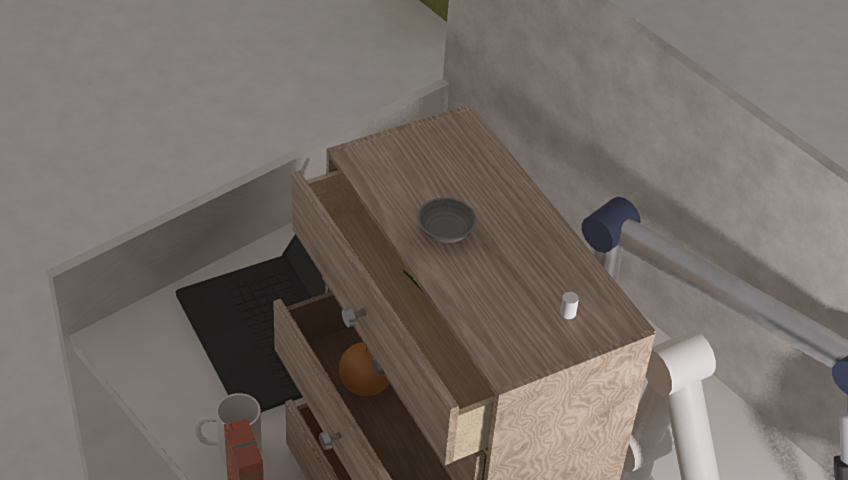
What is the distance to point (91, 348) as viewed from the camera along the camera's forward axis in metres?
2.70

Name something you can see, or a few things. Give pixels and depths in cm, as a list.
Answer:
- cylinder [569,305]: 193.5 cm

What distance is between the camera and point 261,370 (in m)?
2.67

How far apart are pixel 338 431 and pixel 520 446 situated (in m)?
0.34

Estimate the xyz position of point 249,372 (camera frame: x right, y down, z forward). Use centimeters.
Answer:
(-30.4, 23.1, 266.7)

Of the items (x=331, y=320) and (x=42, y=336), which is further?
(x=42, y=336)

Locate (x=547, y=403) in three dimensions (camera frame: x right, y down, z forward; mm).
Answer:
(156, 206, 1929)

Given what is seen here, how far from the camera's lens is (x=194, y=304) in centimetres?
277.1

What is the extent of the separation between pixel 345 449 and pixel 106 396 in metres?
0.85

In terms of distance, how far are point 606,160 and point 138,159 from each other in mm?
2009

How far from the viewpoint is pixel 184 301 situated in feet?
9.10

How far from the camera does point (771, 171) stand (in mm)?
2382

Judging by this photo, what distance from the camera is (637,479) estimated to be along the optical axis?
2.45 metres

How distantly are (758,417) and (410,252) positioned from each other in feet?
3.06

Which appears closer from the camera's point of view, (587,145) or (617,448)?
(617,448)

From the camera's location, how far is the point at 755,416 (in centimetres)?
267.2

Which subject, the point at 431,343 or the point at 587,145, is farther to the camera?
the point at 587,145

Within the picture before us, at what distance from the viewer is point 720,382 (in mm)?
2722
